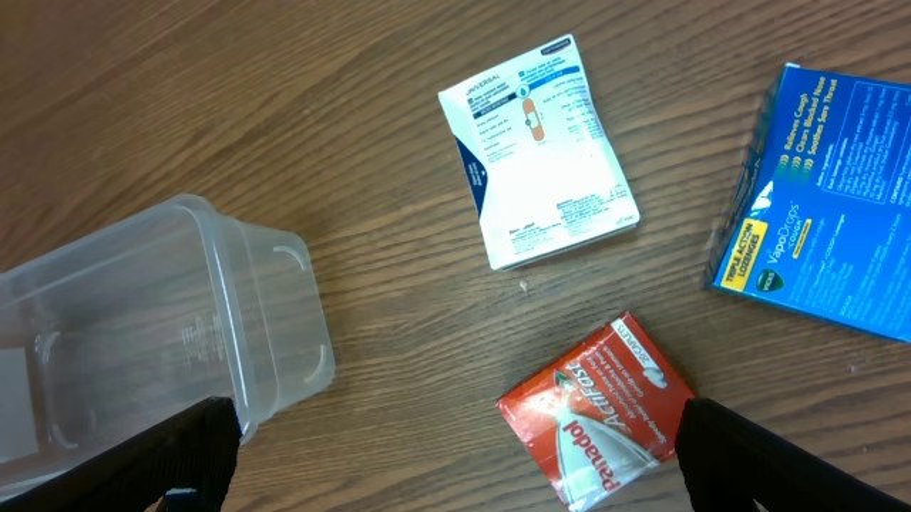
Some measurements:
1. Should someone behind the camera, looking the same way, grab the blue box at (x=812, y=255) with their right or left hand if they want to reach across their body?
Left
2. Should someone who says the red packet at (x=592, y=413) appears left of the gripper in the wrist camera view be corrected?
Yes
